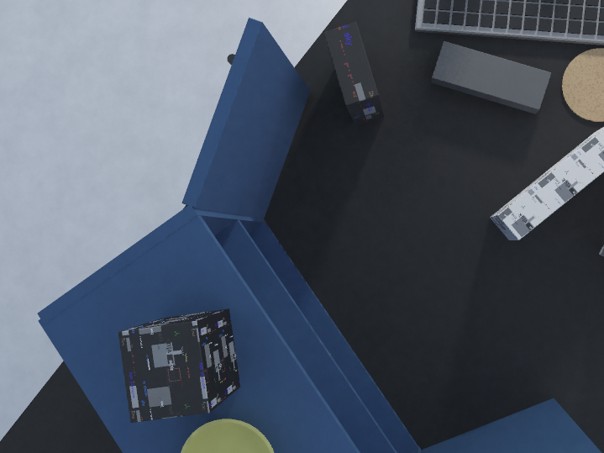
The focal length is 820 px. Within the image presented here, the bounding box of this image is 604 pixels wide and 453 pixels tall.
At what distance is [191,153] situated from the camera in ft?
6.482

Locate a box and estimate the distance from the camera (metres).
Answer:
(179, 365), 0.658 metres

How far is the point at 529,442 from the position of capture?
935mm

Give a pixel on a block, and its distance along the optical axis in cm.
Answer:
(491,77), 106.7 cm

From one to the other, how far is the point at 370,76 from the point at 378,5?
0.216m

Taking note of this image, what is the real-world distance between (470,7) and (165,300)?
59.3 cm

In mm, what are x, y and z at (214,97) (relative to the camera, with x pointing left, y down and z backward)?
(209, -308, -1970)

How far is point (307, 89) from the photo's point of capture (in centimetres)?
111.1

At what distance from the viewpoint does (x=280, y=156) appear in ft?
3.581

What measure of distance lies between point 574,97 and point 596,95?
1.15 inches

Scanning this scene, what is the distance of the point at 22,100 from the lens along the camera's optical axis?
6.681ft

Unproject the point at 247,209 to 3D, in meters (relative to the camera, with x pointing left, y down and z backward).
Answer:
(0.067, -0.021, -1.011)

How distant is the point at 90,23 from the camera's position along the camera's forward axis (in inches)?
79.36

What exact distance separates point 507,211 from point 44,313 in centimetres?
54.6

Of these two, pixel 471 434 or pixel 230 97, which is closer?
pixel 230 97

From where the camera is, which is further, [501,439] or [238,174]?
[501,439]

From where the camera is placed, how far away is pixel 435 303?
1107 mm

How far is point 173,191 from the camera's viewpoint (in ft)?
6.498

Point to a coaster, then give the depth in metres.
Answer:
[600,85], 1.078 metres
